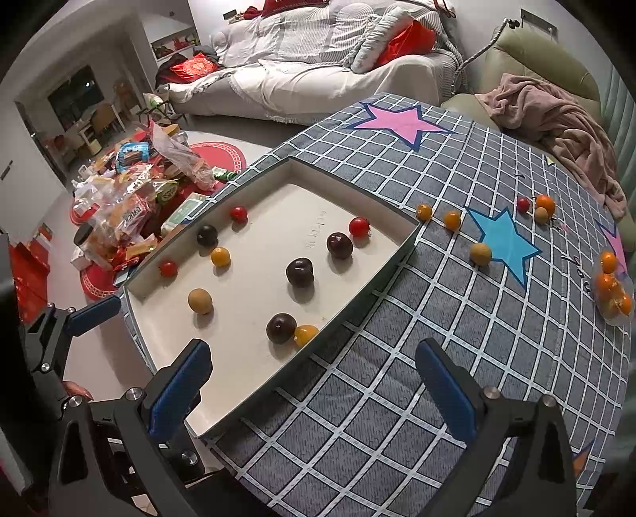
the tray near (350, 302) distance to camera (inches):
8
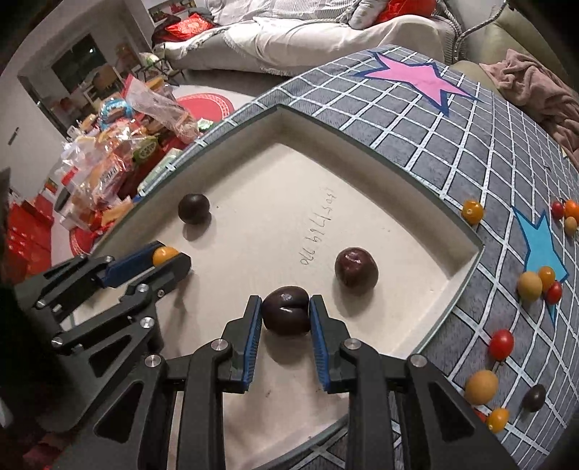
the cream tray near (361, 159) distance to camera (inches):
6
